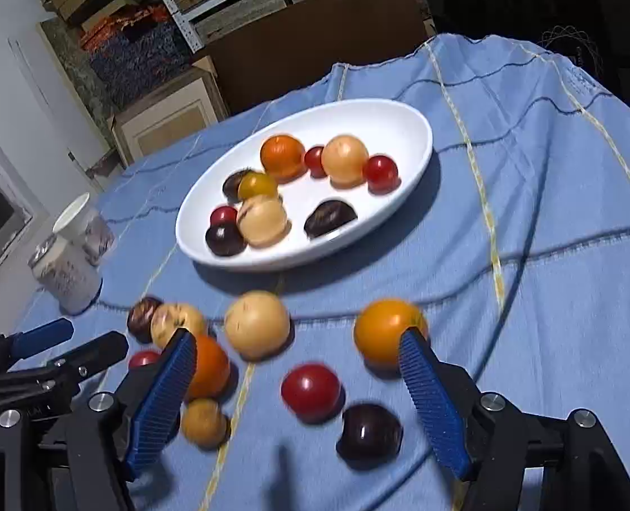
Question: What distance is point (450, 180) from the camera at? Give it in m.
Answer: 0.267

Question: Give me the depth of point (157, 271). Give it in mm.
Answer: 342

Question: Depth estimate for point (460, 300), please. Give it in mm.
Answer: 181

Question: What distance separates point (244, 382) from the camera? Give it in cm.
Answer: 20.9

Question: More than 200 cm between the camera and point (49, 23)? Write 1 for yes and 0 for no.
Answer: 0

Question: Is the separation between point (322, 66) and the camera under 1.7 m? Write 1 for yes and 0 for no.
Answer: 1

